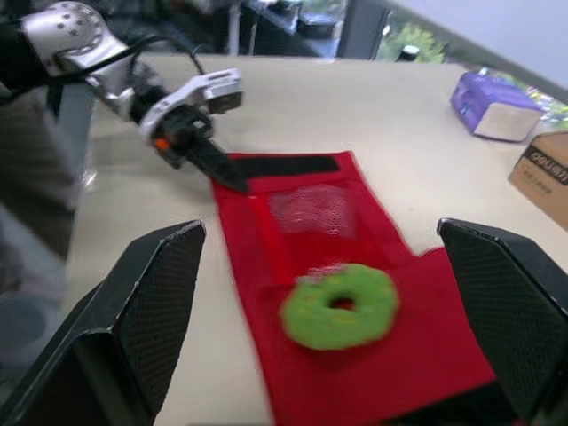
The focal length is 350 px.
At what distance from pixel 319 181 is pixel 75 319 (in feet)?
1.149

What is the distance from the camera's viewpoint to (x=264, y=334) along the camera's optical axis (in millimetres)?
260

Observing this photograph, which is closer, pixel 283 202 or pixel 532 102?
pixel 283 202

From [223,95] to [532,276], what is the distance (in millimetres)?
335

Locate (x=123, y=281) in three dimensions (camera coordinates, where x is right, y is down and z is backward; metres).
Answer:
(-0.030, 0.013, -0.064)

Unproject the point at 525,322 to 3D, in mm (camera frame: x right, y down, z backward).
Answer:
(46, 21, -66)

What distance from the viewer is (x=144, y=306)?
2.52 inches

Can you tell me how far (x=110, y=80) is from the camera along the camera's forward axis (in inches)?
12.87

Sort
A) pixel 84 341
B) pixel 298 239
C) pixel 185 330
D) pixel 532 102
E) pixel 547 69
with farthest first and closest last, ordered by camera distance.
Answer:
pixel 547 69 > pixel 532 102 > pixel 298 239 > pixel 185 330 > pixel 84 341

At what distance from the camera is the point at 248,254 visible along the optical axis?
314mm

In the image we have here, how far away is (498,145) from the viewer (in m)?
0.528

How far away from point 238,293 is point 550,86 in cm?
81.0

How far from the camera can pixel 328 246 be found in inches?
13.02

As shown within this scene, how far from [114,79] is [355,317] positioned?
30.6 cm

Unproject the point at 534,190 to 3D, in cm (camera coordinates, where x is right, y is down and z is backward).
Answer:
(31.4, -2.8, -43.0)

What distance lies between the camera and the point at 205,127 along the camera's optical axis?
33.9 cm

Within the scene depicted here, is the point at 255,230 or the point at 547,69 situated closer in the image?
the point at 255,230

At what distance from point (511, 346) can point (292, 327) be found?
179 millimetres

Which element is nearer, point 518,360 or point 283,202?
point 518,360

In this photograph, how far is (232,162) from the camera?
35.5 centimetres

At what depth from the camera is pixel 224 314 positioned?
27.3 cm

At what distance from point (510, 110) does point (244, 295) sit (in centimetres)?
48.1

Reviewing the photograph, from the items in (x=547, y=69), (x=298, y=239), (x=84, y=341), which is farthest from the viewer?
(x=547, y=69)
